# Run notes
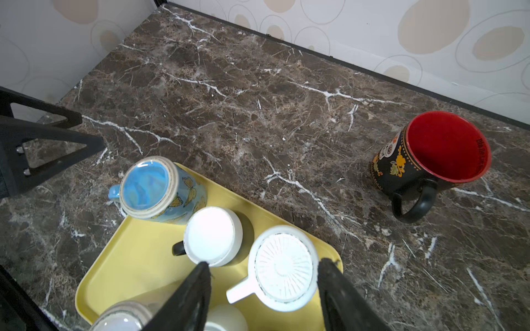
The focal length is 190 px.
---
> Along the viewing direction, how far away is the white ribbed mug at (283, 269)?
Maybe 22.9cm.
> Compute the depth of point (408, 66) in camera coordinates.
It's roughly 42.9cm from the lens.
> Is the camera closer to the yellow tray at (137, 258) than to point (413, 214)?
No.
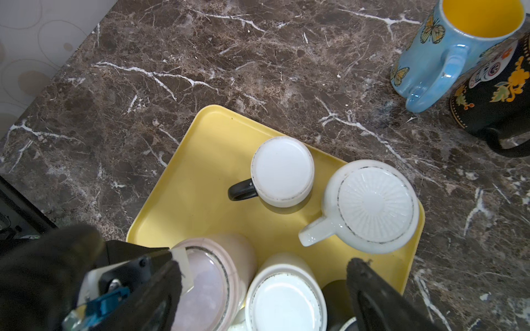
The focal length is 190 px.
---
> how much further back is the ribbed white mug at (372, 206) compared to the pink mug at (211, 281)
Roughly 2.5cm.
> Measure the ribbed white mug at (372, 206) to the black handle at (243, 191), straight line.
About 14.6cm, straight-line.
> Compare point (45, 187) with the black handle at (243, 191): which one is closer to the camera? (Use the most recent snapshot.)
It's the black handle at (243, 191).
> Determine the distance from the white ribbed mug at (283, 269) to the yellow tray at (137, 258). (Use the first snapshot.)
About 27.1cm.
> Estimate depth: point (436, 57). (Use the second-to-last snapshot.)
It's about 39.0cm away.
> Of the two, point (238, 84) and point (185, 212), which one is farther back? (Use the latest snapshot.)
It's point (238, 84).
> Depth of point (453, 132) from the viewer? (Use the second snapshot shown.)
Its depth is about 29.0cm.
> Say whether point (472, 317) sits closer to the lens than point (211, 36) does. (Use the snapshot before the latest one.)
Yes.
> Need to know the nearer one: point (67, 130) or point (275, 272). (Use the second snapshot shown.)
I'd say point (275, 272).
